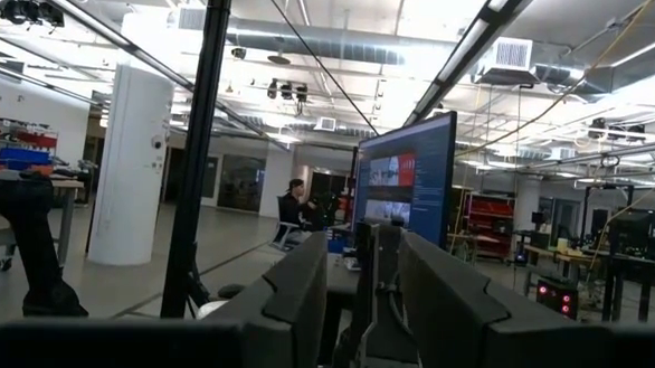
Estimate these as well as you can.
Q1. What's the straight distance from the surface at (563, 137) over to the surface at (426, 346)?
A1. 642.6 cm.

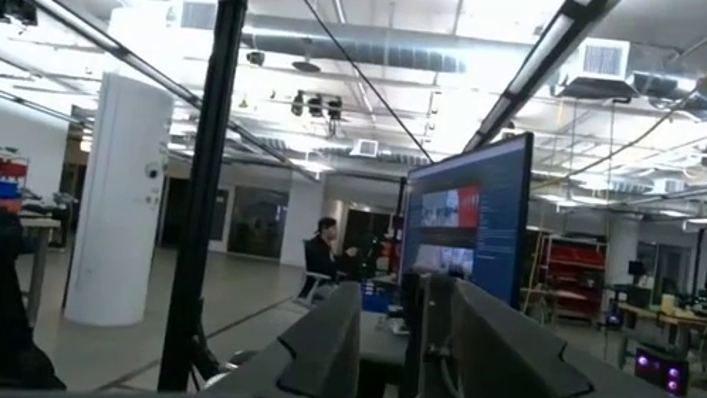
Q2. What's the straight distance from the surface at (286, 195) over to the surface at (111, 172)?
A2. 226.4 cm.

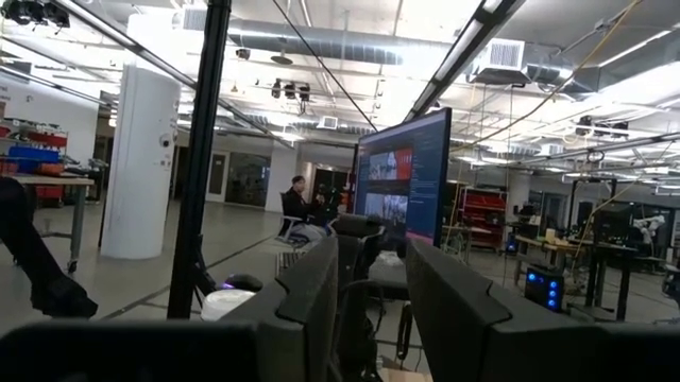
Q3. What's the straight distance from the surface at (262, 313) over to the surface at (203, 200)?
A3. 69.3 cm.

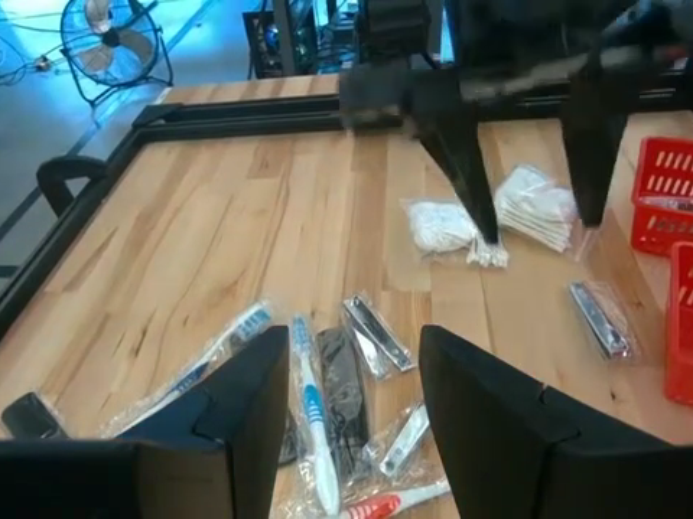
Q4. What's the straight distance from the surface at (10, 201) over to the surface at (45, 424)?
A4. 235.7 cm.

